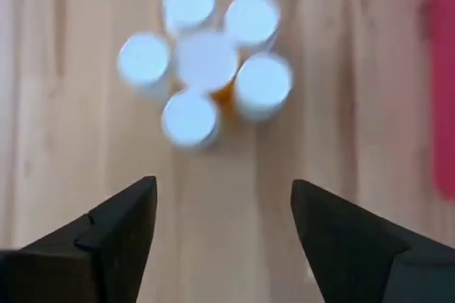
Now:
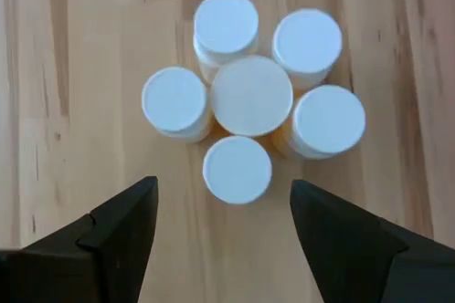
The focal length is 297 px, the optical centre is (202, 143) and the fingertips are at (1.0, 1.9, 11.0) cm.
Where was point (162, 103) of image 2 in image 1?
[135, 59]
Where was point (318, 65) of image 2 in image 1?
[258, 37]
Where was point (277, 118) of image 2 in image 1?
[225, 76]
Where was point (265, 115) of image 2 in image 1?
[216, 74]
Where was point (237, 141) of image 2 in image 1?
[192, 93]
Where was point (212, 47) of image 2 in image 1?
[177, 18]
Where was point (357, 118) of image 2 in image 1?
[284, 77]
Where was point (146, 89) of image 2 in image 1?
[123, 48]
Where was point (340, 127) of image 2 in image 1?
[271, 83]
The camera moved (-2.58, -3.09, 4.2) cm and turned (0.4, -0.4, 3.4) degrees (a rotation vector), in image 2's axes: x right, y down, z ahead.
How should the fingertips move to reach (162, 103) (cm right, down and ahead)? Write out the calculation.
In image 1: (135, 59)
Lens distortion: small
Corrected for the turn = (135, 59) rotated by (-0.4, 0.4, -3.4) degrees = (133, 65)
Parallax in y = 65 − 103 = -38 px
Pixels from centre = 65 − 143 = -78 px
Depth = (focal length × move down − pixels from centre × move ahead) ÷ parallax = (297 × (-3.09) − (-78) × 4.2) ÷ (-38) = (-917.73 − (-327.6)) ÷ (-38) = -590.13 ÷ (-38) = 15.5 cm
Right of the camera = (x − centre x) × depth ÷ focal length = (162 − 202) × 15.5 ÷ 297 = -2.1 cm
Down from the camera = (y − centre y) × depth ÷ focal length = (103 − 143) × 15.5 ÷ 297 = -2.1 cm
Offset = (right, down, depth) − fingertips = (-2.1, -2.1, 15.5) − (1.0, 1.9, 11.0) = (-3.1, -4.0, 4.5) cm
Between the fingers? no
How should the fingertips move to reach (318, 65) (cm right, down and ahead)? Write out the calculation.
In image 1: (258, 37)
Lens distortion: small
Corrected for the turn = (258, 37) rotated by (-0.4, 0.4, -3.4) degrees = (254, 36)
Parallax in x = 254 − 318 = -64 px
Pixels from centre = 254 − 202 = 52 px
Depth = (focal length × move right − pixels from centre × move ahead) ÷ parallax = (297 × (-2.58) − 52 × 4.2) ÷ (-64) = (-766.26 − 218.4) ÷ (-64) = -984.66 ÷ (-64) = 15.4 cm
Right of the camera = (x − centre x) × depth ÷ focal length = (318 − 202) × 15.4 ÷ 297 = 6.0 cm
Down from the camera = (y − centre y) × depth ÷ focal length = (65 − 143) × 15.4 ÷ 297 = -4.0 cm
Offset = (right, down, depth) − fingertips = (6.0, -4.0, 15.4) − (1.0, 1.9, 11.0) = (5.0, -5.9, 4.4) cm
Between the fingers? no
